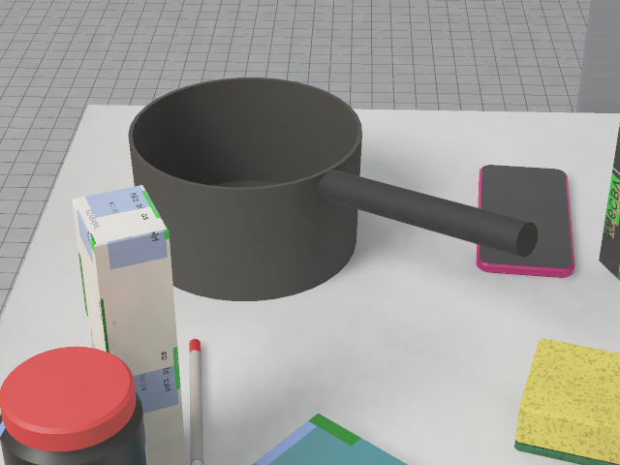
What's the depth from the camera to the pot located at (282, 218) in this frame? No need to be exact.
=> Roughly 855 mm
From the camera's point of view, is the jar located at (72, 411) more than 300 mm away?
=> Yes
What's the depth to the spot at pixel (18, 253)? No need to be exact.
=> Roughly 2578 mm
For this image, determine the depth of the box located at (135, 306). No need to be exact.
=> Roughly 645 mm
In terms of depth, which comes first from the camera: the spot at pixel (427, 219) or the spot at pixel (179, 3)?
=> The spot at pixel (427, 219)
